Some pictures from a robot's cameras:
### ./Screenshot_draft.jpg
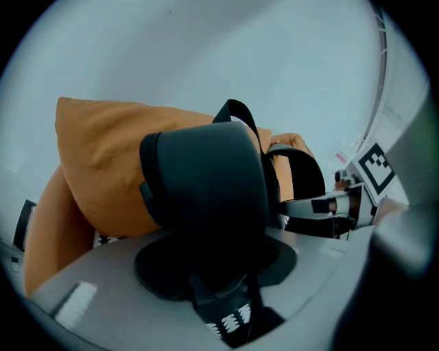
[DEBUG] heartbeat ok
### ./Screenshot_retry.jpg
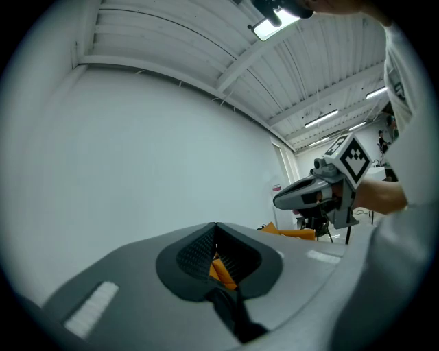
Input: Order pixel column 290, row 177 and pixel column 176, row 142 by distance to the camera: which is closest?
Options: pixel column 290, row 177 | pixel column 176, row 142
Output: pixel column 176, row 142
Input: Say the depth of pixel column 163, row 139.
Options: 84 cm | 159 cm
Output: 84 cm
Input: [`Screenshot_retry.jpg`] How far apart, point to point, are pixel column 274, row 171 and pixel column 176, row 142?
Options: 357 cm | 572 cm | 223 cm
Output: 223 cm
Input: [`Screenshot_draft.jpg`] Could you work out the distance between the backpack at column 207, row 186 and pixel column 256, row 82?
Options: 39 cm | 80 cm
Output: 39 cm
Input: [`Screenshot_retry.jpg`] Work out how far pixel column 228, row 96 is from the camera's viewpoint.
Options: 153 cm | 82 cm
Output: 153 cm
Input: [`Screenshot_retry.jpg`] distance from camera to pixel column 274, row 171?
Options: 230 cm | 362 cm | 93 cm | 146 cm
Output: 230 cm
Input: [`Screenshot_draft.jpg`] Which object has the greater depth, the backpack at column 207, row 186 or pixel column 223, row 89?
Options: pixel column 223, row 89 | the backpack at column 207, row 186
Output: pixel column 223, row 89
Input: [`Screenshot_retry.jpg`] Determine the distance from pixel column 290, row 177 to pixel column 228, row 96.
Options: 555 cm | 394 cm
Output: 394 cm
